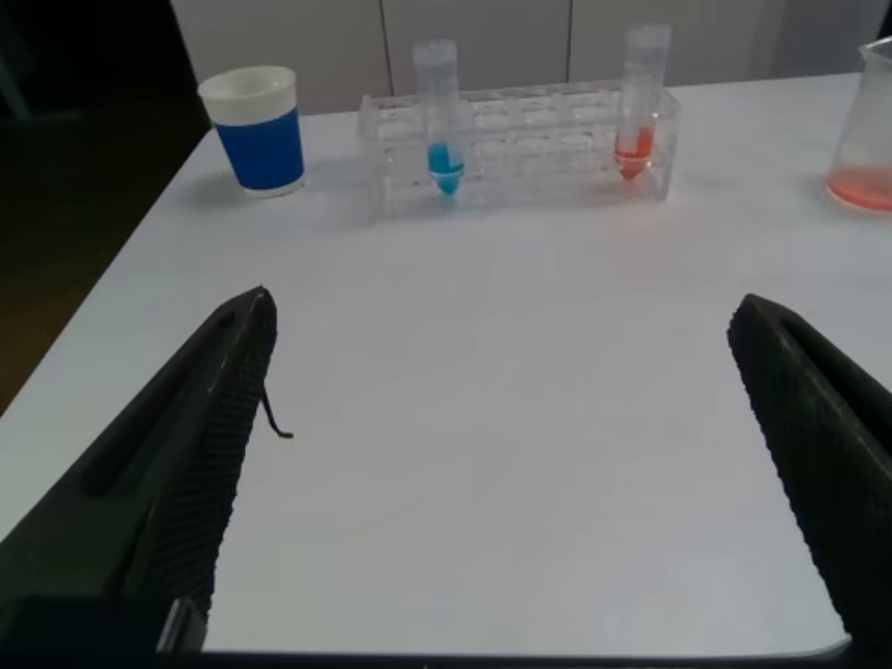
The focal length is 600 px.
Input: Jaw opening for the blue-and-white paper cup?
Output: approx. 2.5in
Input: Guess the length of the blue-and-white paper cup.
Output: approx. 4.2in
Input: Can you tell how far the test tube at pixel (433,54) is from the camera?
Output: approx. 17.2in
